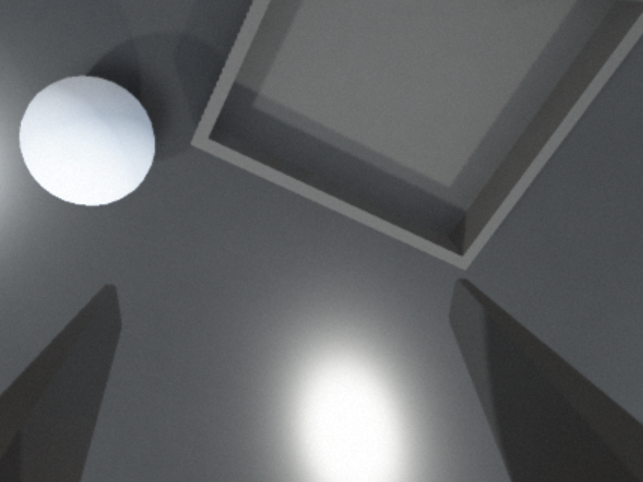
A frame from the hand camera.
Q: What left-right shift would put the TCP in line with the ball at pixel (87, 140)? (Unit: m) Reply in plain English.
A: The left/right gap between the gripper fingers and the ball at pixel (87, 140) measures 0.088 metres left.
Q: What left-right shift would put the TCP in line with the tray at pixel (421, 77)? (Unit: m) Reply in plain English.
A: The left/right gap between the gripper fingers and the tray at pixel (421, 77) measures 0.085 metres right.
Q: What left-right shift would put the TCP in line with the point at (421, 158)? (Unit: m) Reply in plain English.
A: The left/right gap between the gripper fingers and the point at (421, 158) measures 0.090 metres right.
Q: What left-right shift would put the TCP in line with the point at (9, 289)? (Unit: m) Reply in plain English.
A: The left/right gap between the gripper fingers and the point at (9, 289) measures 0.178 metres left.
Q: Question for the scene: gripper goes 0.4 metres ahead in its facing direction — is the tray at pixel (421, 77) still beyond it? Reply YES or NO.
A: NO
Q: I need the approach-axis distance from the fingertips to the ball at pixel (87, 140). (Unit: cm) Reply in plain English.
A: Moving straight along its axis, the tool tip reaches the level of the ball at pixel (87, 140) after 11.5 centimetres.
